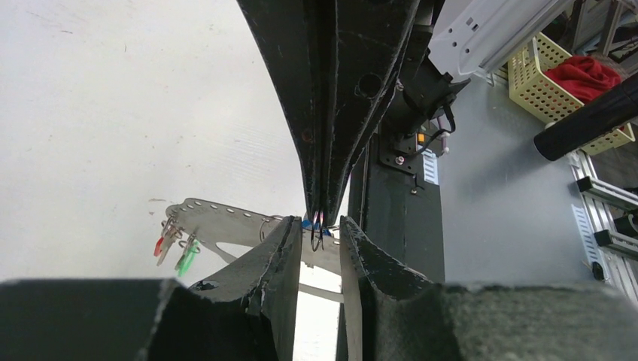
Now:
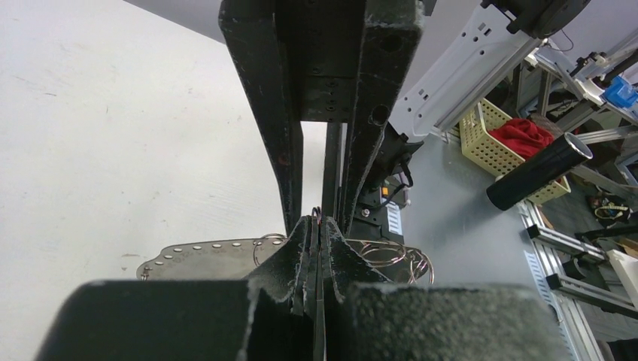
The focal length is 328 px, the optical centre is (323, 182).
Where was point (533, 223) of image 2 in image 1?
[585, 175]
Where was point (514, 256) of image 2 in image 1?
[560, 210]
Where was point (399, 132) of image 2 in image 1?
[441, 72]
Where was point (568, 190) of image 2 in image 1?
[632, 139]
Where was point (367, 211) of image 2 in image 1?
[401, 159]
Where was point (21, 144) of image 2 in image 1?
[42, 85]
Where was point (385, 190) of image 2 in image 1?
[421, 137]
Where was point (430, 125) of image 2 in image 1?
[476, 63]
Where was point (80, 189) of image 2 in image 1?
[104, 133]
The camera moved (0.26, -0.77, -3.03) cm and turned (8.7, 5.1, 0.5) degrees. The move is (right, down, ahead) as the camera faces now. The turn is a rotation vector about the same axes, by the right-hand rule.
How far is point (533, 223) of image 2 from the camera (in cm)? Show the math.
In image 1: (585, 175)
Lens distortion: small
With the camera's turn undone = (585, 175) rotated by (-8.7, -5.1, -0.5) degrees = (542, 222)
Disparity in x = 542 − 533 = 9 px, too small to triangulate
Depth by eye ≈ 79.9 cm
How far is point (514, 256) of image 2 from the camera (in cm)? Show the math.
In image 1: (560, 210)
Lens distortion: small
With the camera's turn undone = (560, 210) rotated by (-8.7, -5.1, -0.5) degrees = (523, 256)
Disparity in x = 523 − 514 = 9 px, too small to triangulate
Depth by eye ≈ 68.8 cm
